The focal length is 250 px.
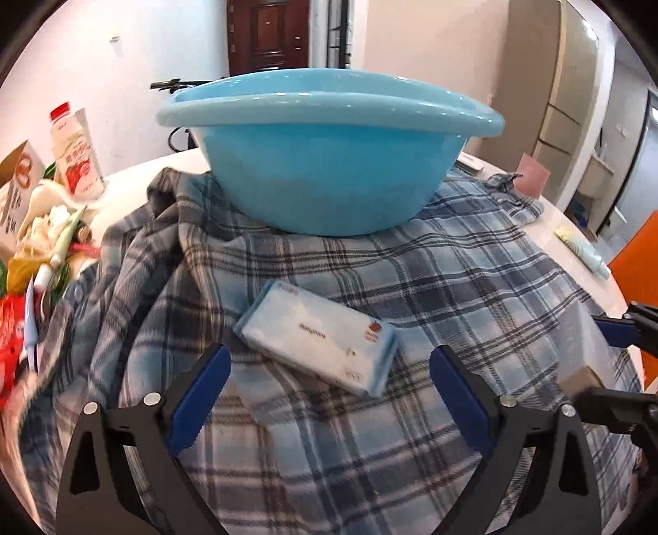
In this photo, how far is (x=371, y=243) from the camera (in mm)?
199

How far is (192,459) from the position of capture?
0.309 feet

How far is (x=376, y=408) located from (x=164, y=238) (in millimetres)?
177

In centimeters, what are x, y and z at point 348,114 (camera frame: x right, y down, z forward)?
(0.8, -6.3, 8.4)

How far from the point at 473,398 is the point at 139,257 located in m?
0.196

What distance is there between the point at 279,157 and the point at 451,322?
0.494 ft

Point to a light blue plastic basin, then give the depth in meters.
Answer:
[333, 165], 0.127 meters

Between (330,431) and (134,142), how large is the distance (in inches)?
58.92

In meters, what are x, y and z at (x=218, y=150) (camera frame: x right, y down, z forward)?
(-0.069, -0.079, 0.135)

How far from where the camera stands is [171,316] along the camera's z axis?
133 millimetres

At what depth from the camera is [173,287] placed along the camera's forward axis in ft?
0.463

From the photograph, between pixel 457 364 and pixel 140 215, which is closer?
pixel 457 364

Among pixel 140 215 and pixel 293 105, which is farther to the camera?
pixel 140 215

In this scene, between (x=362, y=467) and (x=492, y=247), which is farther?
(x=492, y=247)

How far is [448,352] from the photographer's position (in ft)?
0.310

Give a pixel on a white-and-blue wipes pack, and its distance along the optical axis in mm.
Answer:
[317, 338], 127 mm

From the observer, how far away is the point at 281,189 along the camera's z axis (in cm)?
15.0

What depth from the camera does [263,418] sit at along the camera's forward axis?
0.112 metres

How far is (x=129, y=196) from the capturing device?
10.51 inches

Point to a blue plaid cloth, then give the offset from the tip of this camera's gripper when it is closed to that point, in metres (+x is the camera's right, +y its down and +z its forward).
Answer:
[452, 296], offset (0.092, -0.019, 0.038)
